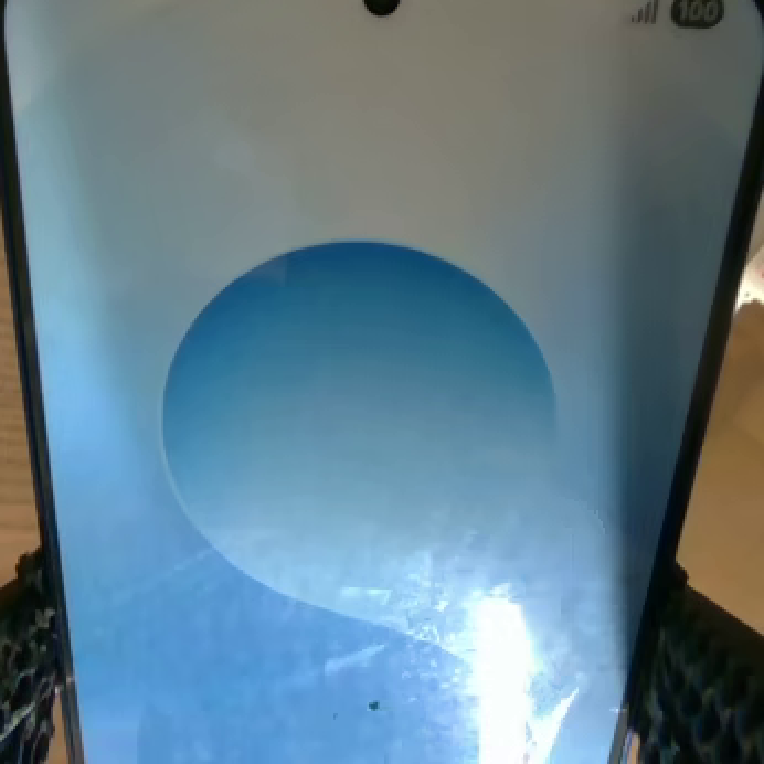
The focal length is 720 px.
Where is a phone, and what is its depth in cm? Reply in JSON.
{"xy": [380, 191], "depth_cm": 7.4}
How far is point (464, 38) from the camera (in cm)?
6.8
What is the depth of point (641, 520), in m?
0.083
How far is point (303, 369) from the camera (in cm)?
8.0
